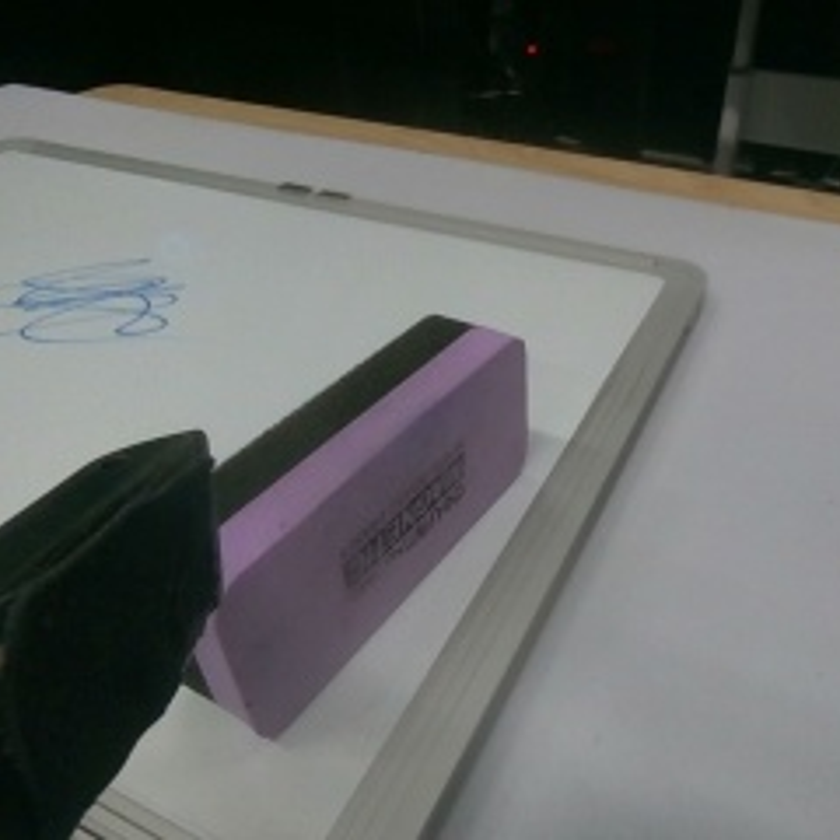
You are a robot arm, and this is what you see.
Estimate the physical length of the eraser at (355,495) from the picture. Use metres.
Approx. 0.107 metres.
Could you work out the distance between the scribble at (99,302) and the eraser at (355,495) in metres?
Approx. 0.220 metres.
